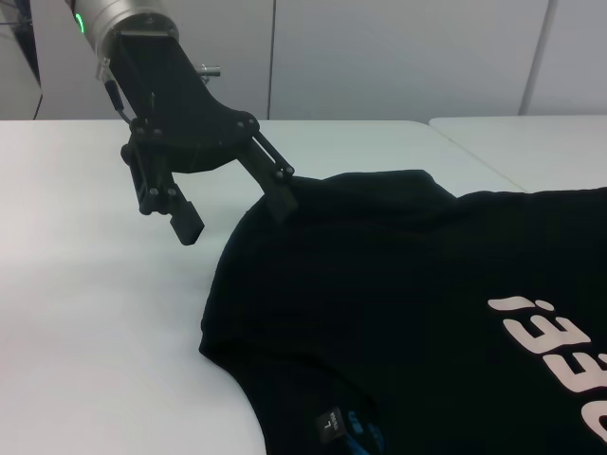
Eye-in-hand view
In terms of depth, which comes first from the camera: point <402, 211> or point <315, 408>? point <315, 408>
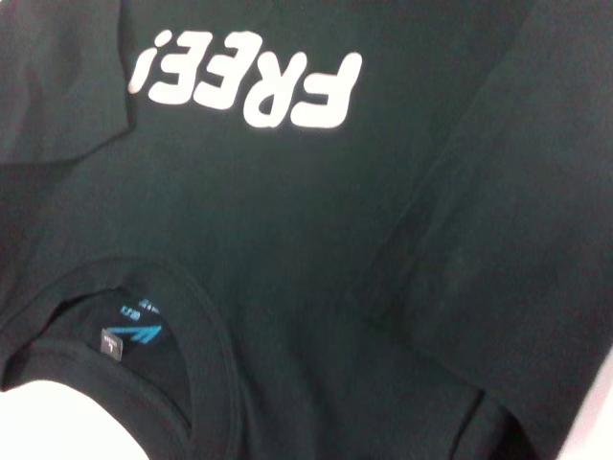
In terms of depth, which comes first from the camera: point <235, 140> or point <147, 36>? point <235, 140>
